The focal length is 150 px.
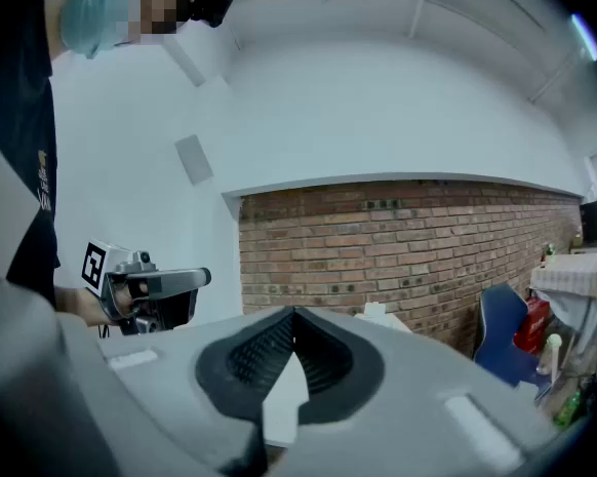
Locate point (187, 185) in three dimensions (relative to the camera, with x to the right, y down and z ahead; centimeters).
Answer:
(-53.1, -25.2, 61.6)

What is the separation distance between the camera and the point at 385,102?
2.108ft

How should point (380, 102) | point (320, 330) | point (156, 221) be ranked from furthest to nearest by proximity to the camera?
point (380, 102) → point (156, 221) → point (320, 330)

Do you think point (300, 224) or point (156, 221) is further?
point (300, 224)

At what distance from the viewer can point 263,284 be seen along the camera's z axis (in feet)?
2.68

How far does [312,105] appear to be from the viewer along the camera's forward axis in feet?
2.29

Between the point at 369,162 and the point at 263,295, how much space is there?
0.86 meters

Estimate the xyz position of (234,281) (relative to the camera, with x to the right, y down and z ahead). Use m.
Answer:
(-0.350, 0.240, 0.800)

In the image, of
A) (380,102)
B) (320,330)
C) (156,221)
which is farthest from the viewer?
(380,102)

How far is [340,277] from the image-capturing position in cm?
76.3

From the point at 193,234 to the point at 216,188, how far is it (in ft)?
0.90

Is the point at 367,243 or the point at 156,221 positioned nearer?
the point at 156,221

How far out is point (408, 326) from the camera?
2.247 ft

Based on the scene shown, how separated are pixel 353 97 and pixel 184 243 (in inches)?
46.10

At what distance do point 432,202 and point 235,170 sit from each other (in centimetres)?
109.8

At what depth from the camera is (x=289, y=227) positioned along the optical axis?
2.698 ft

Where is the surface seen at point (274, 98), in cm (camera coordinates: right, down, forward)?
(-13.9, -84.9, 73.8)

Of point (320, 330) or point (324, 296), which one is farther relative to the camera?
point (324, 296)

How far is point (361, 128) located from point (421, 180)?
45.0 cm

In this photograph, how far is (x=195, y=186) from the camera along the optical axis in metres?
0.66

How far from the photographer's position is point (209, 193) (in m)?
0.71

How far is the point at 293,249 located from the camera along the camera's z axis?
0.81 m

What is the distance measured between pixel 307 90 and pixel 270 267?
106.8 cm
